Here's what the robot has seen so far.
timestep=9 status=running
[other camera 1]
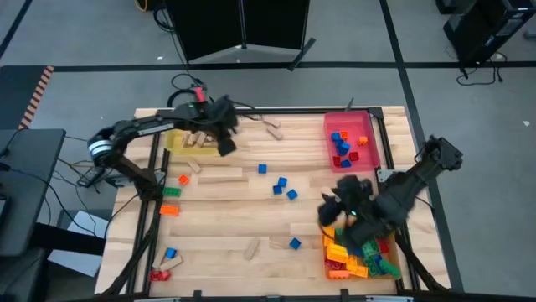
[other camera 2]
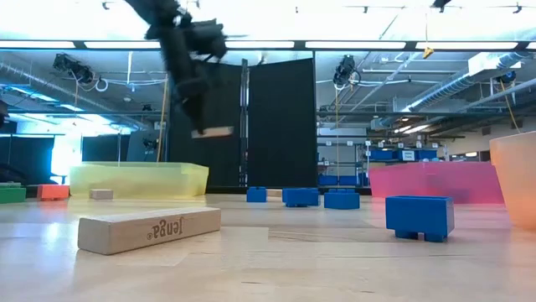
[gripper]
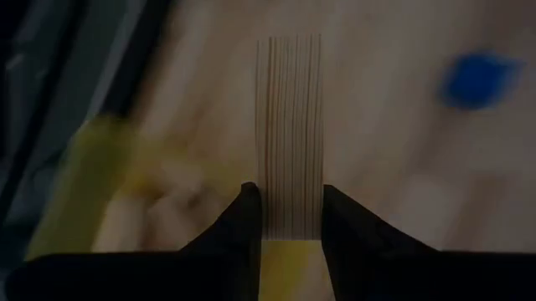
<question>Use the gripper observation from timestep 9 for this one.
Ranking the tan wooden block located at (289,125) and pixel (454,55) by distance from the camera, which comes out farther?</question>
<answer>Pixel (454,55)</answer>
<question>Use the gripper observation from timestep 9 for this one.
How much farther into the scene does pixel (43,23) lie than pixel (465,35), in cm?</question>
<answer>Roughly 5.4 cm</answer>
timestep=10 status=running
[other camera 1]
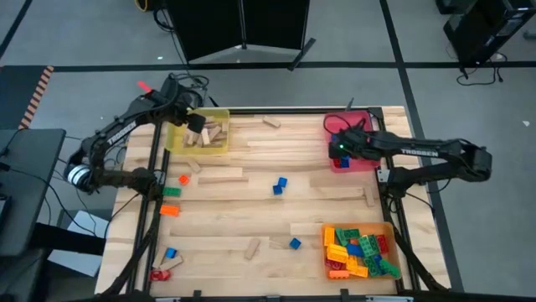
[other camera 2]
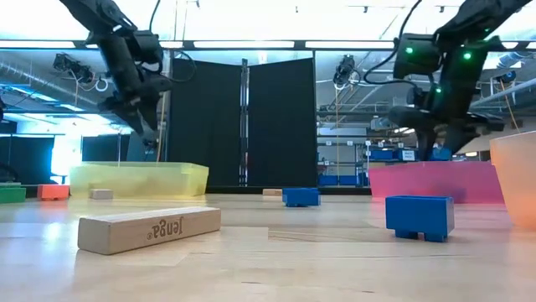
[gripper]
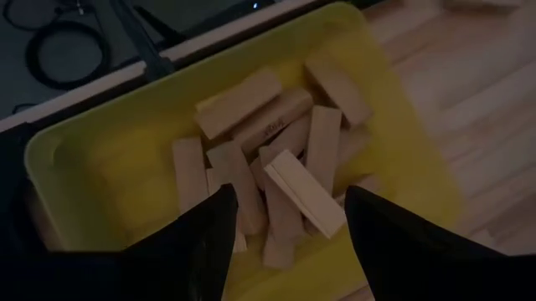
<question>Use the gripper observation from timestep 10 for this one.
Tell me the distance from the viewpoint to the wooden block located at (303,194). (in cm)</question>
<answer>Roughly 20.5 cm</answer>
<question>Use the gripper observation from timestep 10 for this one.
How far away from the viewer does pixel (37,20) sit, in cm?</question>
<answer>Roughly 103.2 cm</answer>
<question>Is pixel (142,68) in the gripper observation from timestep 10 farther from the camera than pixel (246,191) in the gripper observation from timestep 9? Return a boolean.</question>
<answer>True</answer>
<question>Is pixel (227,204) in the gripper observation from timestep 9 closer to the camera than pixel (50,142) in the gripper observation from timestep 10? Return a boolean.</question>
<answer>False</answer>
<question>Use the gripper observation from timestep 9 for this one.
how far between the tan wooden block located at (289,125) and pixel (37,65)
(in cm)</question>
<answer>Roughly 30.7 cm</answer>
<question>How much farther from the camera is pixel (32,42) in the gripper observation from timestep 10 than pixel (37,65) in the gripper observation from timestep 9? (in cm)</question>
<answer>74.8 cm</answer>
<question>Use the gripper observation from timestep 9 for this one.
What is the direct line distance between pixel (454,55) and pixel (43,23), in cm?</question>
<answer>Roughly 38.5 cm</answer>
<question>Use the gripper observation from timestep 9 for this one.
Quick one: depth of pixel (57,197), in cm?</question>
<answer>Roughly 20.3 cm</answer>
